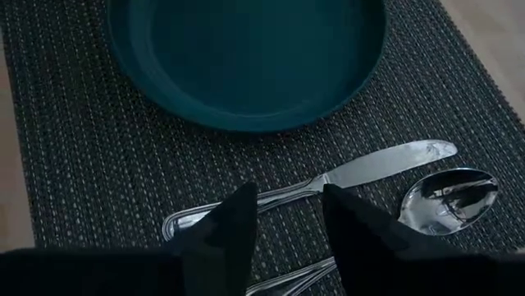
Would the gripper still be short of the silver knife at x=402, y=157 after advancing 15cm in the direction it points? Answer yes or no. no
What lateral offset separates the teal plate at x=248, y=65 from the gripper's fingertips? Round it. It's 2cm left.
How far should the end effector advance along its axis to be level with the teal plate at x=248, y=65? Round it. Around 12cm forward.
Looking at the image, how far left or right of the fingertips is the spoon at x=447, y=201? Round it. My estimate is 11cm right.
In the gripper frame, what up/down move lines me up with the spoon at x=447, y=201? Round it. Move 4cm down.
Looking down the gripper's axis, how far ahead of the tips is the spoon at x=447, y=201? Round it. That'd be 5cm.
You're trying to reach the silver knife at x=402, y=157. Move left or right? Confirmed: right.
